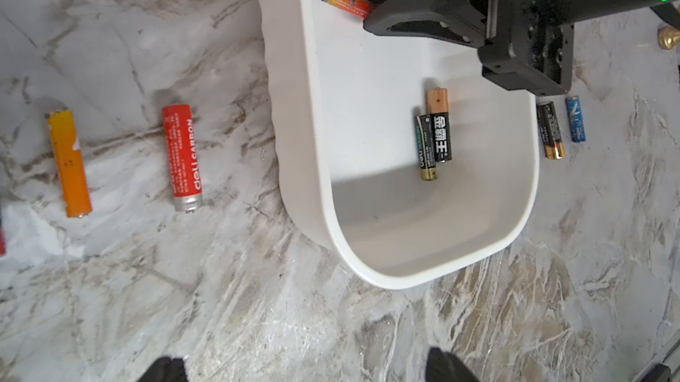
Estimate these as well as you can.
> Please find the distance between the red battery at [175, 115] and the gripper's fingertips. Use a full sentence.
Measured at the fingertips, my distance to the red battery at [175, 115] is 13.3 cm.
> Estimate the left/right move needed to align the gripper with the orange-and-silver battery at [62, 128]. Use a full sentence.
Seen from the wrist camera, the orange-and-silver battery at [62, 128] is offset from the fingertips by 10.4 cm to the left.
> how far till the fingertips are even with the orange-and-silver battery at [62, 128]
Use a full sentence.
To be level with the orange-and-silver battery at [62, 128], the gripper must still advance 9.5 cm.
